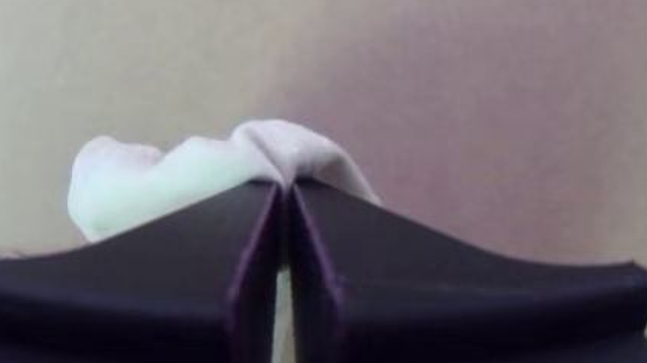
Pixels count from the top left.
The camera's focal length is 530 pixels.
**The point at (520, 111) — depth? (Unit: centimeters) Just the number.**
22.6

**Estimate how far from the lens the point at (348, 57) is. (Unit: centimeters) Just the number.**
24.9

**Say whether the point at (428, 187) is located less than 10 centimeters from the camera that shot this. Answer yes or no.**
no

